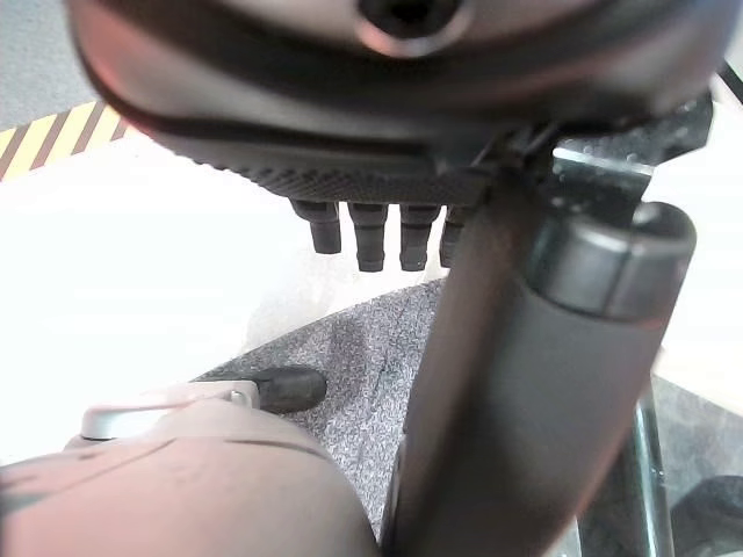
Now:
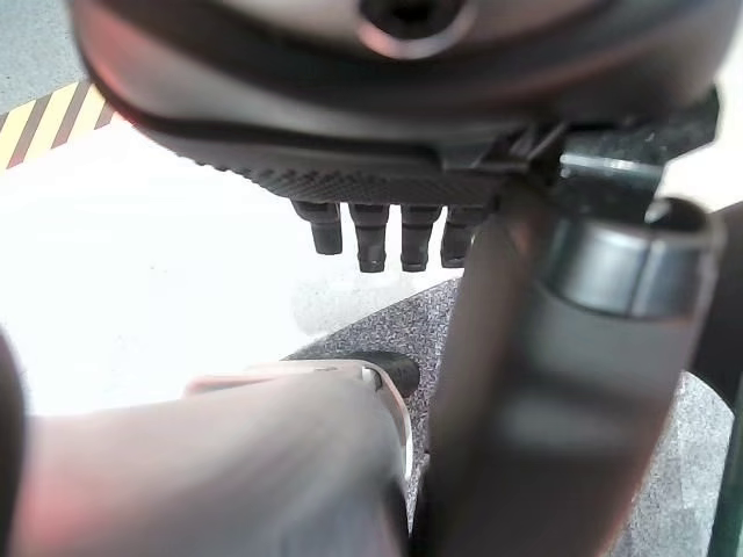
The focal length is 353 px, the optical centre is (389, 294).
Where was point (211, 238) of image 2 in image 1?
[135, 268]
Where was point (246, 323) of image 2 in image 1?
[166, 344]
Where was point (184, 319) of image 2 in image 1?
[105, 342]
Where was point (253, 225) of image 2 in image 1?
[176, 256]
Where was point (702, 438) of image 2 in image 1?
hidden
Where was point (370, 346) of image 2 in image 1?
[283, 363]
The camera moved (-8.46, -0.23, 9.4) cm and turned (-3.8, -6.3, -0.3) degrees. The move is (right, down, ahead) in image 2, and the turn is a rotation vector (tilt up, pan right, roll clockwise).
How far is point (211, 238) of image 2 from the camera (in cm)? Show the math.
Same point in image 1: (135, 268)
Lens distortion: small
Without the rotation = (135, 268) rotated by (3.8, 6.3, 0.3) degrees = (189, 246)
Parallax in x = 189 - 211 = -22 px
Pixels from centre = 189 - 389 = -200 px
Depth = (focal length × move right - pixels from centre × move ahead) / parallax = (353 × (-8.46) - (-200) × 9.4) / (-22) = (-2986.38 - (-1880)) / (-22) = -1106.38 / (-22) = 50.3 cm
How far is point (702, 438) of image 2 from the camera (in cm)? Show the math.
Same point in image 1: hidden, so can't triangulate
Depth by eye ≈ 58.6 cm
